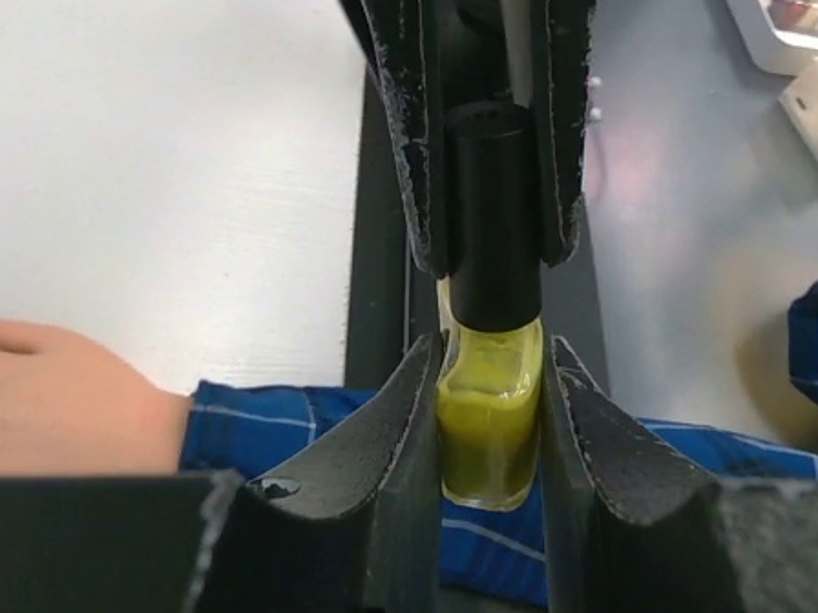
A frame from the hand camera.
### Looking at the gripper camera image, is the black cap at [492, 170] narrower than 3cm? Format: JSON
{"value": true}

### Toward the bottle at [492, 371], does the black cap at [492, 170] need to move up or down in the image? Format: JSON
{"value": "down"}

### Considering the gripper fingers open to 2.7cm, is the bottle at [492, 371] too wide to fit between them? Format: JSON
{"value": false}

